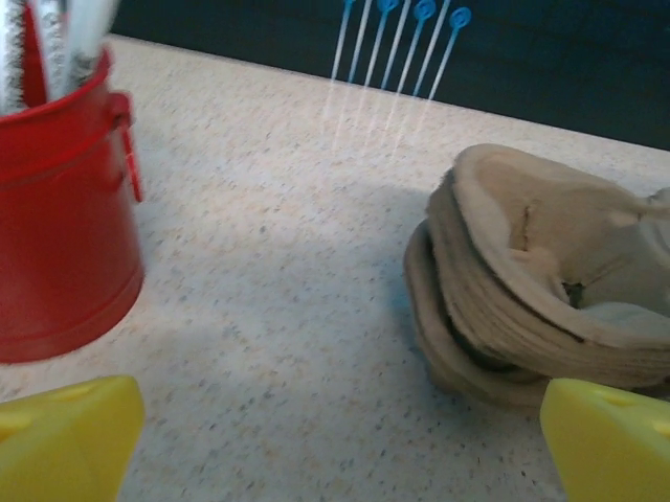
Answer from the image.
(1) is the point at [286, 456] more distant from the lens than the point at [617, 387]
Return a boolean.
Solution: true
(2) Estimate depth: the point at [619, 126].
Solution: 47.3 cm
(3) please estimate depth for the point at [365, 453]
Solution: 17.8 cm
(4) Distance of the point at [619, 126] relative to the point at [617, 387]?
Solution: 44.9 cm
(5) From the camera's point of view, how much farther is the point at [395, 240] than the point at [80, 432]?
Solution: 20.6 cm
